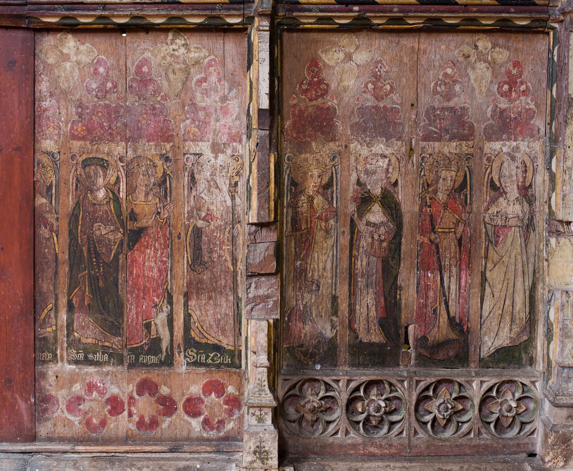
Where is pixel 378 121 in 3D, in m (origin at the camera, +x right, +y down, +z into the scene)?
(0.64, -0.80, 3.90)

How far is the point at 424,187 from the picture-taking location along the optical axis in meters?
3.94

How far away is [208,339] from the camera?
156 inches

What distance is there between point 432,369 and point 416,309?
439mm

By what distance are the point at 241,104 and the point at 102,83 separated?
982 mm

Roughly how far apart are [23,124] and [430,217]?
2918mm

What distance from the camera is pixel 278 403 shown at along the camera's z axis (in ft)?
12.9

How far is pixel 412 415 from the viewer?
3943mm

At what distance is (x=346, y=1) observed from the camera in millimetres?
3770

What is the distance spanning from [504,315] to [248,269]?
185cm

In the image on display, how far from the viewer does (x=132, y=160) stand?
3.93 meters

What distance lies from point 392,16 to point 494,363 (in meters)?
2.52

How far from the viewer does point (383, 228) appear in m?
3.94

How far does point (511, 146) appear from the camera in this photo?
3.92m

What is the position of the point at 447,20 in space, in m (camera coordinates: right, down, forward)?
(1.09, -1.45, 3.79)

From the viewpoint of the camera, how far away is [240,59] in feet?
12.8

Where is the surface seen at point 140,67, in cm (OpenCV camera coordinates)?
(-102, -117, 390)

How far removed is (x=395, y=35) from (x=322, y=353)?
2278 millimetres
